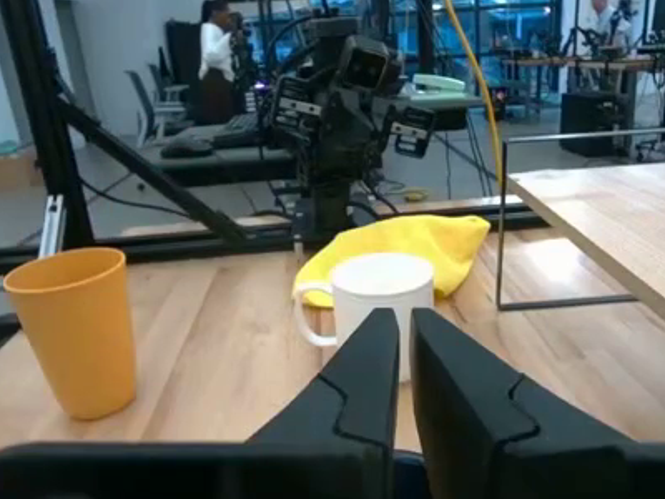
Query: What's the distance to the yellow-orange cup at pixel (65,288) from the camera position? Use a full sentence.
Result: The yellow-orange cup at pixel (65,288) is at a depth of 38.1 cm.
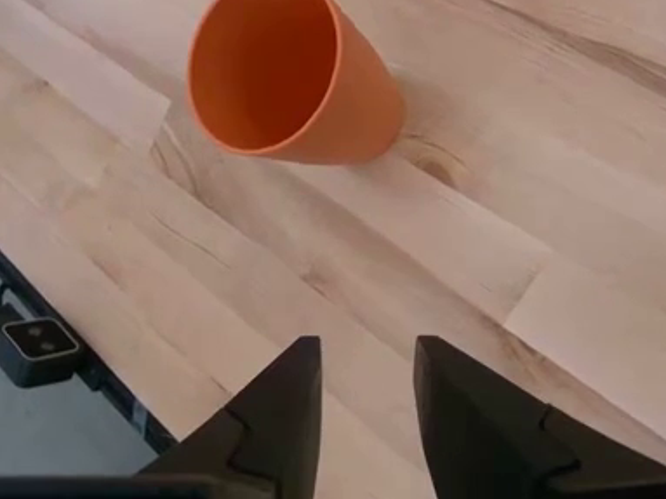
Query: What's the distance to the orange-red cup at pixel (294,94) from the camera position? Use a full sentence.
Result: The orange-red cup at pixel (294,94) is at a depth of 31.2 cm.
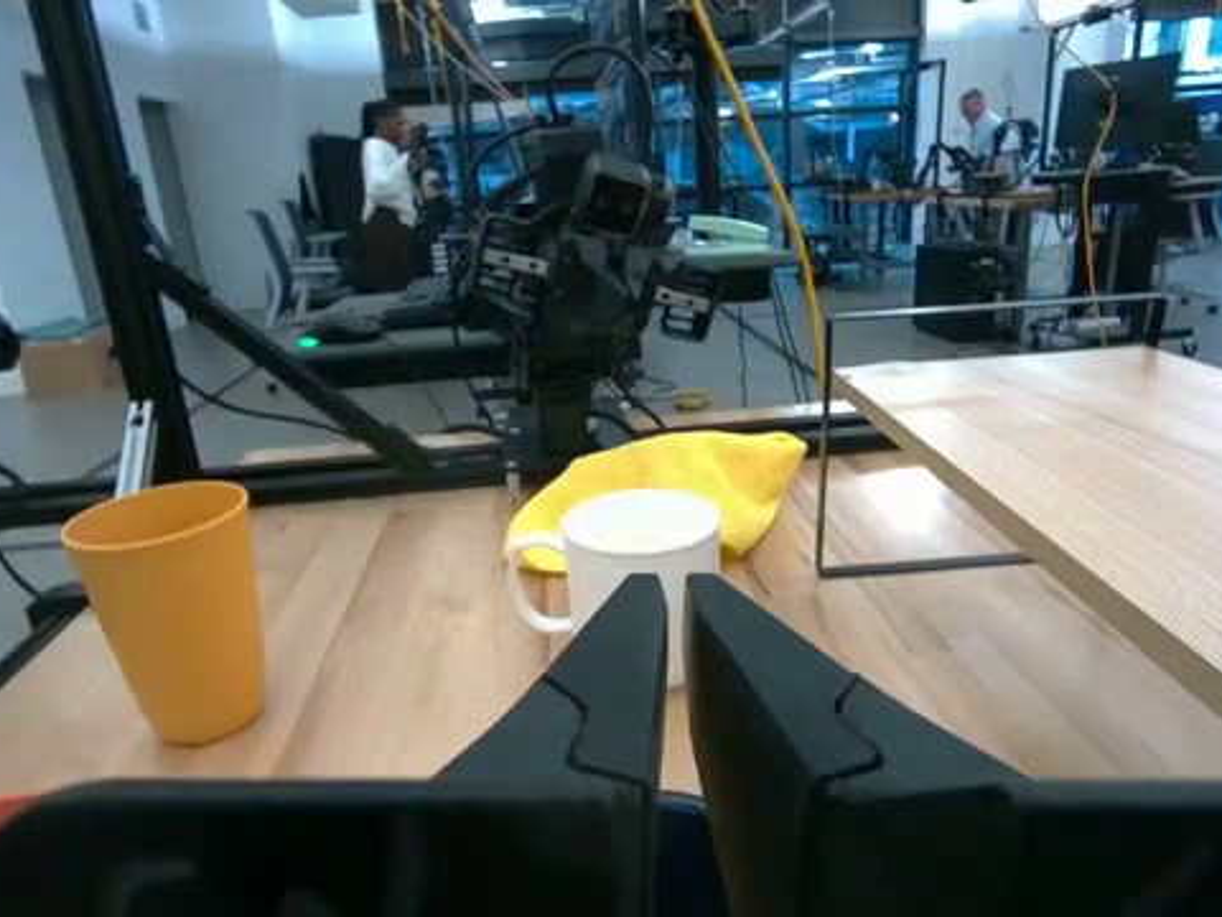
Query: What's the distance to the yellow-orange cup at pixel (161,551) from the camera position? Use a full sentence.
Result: The yellow-orange cup at pixel (161,551) is at a depth of 38.3 cm.
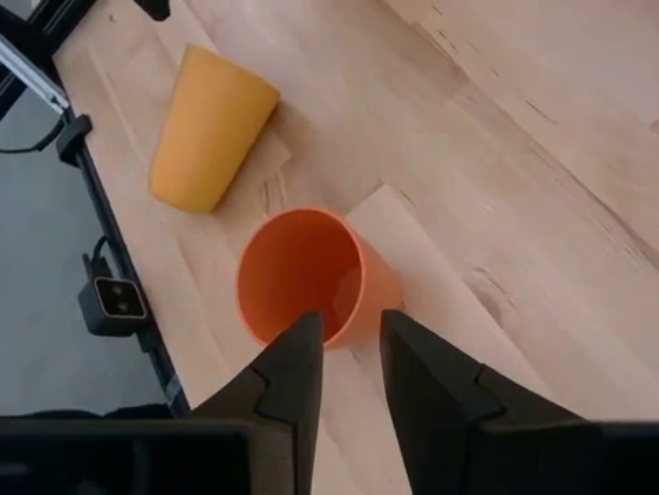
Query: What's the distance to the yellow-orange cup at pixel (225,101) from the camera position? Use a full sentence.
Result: The yellow-orange cup at pixel (225,101) is at a depth of 34.5 cm.
